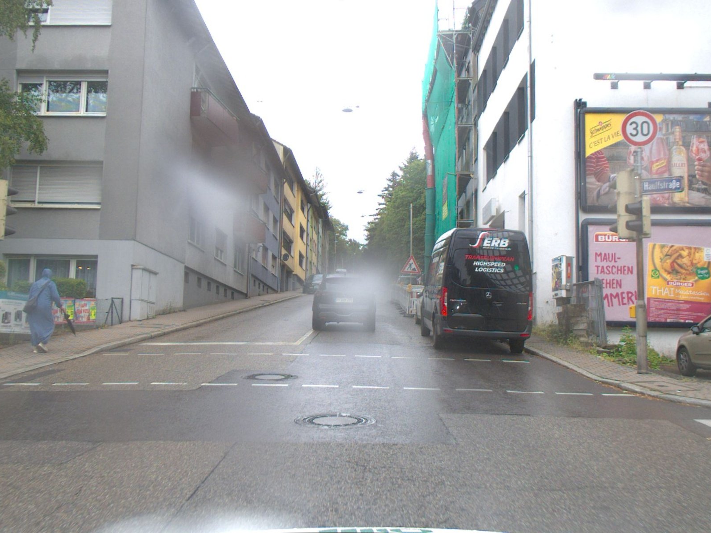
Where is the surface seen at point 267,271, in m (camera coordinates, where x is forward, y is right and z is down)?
(51.05, -6.26, 0.35)

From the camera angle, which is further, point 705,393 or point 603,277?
point 603,277

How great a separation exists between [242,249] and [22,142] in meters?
21.6

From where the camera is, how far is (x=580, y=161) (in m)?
20.5

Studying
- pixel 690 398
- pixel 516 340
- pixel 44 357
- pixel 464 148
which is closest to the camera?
pixel 690 398

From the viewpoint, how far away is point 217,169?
28600mm

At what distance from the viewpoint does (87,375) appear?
36.0 ft

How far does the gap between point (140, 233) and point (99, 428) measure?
15.7 metres

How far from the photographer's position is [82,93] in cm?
2245

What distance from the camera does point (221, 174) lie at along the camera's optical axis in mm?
29417

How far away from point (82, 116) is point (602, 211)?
15.9 meters

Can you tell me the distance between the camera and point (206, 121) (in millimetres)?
28394

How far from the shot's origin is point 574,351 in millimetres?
15085

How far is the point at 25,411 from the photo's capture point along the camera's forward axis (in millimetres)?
7943

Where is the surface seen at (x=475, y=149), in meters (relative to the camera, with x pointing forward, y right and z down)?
(33.61, 5.61, -5.20)

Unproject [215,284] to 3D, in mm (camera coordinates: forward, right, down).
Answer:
(33580, -6598, 817)

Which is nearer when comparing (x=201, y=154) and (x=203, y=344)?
(x=203, y=344)

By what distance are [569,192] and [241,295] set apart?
954 inches

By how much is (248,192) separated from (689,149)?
26118 mm

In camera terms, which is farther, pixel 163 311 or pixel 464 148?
pixel 464 148

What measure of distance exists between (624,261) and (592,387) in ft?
35.1

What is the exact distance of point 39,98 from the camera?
2043 cm

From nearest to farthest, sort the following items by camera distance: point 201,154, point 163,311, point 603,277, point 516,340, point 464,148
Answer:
1. point 516,340
2. point 603,277
3. point 163,311
4. point 201,154
5. point 464,148
